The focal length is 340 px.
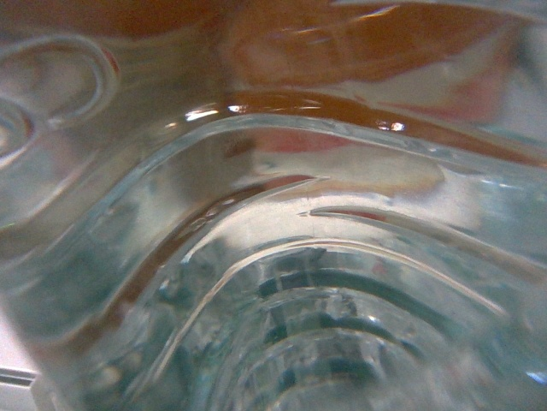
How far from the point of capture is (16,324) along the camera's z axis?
0.185m

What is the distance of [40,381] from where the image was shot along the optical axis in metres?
0.172

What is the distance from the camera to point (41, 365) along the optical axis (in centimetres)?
17.3

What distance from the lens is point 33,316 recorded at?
0.593ft

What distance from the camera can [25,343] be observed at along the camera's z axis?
0.180 m

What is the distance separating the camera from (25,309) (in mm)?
182
